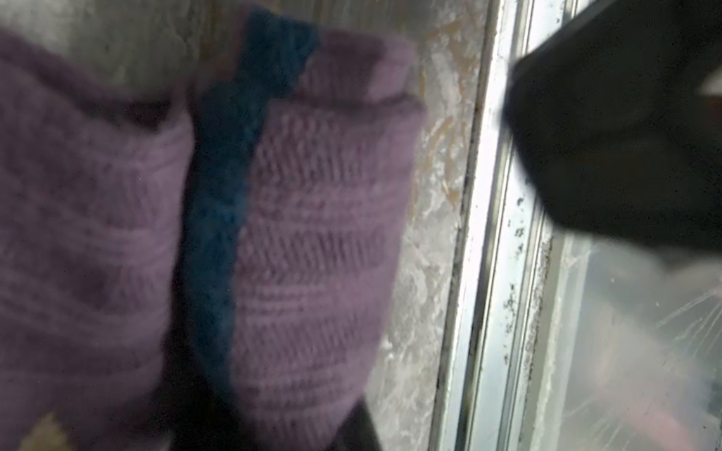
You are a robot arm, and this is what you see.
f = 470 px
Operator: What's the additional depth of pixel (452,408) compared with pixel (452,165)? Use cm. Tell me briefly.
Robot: Looks like 3.6 cm.
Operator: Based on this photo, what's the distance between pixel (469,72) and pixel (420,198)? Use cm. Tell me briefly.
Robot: approx 3.7 cm
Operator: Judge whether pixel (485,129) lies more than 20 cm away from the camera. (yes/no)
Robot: no
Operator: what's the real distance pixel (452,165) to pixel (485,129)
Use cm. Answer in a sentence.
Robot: My estimate is 1.7 cm.
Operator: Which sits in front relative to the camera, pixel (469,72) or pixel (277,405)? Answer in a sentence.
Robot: Pixel (277,405) is closer.
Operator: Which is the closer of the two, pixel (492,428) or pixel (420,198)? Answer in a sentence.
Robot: Pixel (420,198) is closer.
